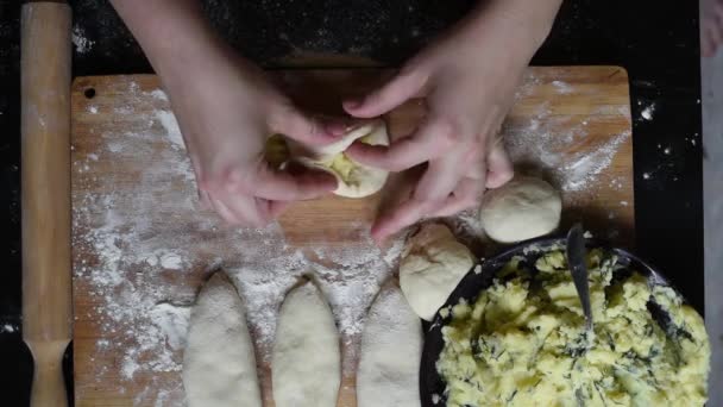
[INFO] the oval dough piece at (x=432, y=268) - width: 51 millimetres.
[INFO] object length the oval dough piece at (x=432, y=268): 74 millimetres.
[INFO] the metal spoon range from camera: 706 millimetres.
